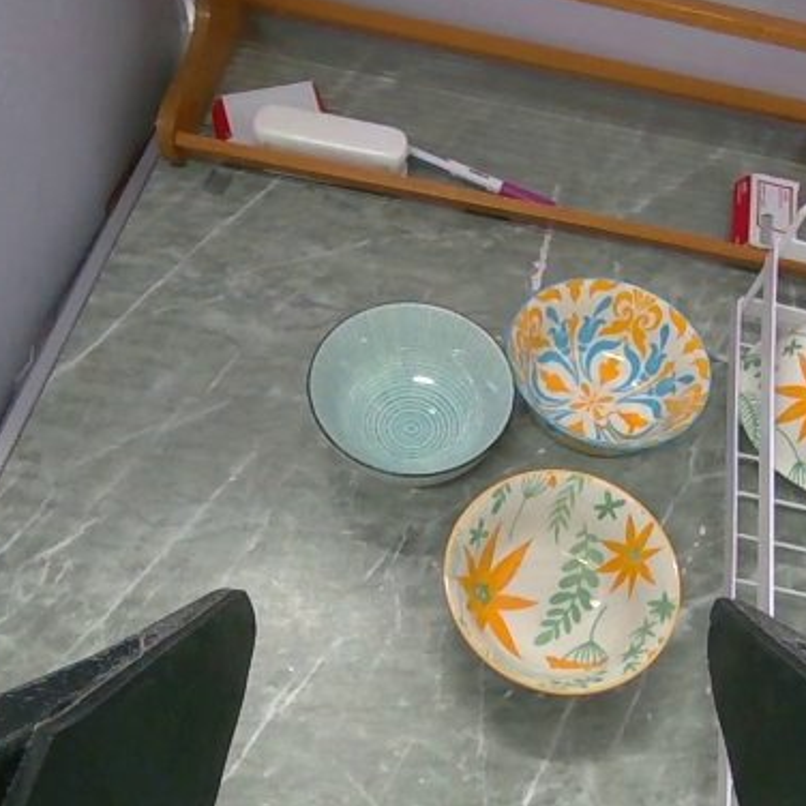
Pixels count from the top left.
Q: Going by the photo, to move the blue bowl near (408, 386) to where the cream flowered bowl near (560, 569) is, would you go right or left?
A: right
Q: Which direction, right or left, takes the gripper farther from the floral bowl near (612, 365)?
A: left
Q: Against the cream flowered bowl near (560, 569), is the blue bowl near (408, 386) down or up in the picture?
A: up
Q: To reach the cream flowered bowl near (560, 569) in this image, which way should the floral bowl near (612, 365) go vertically?
A: down
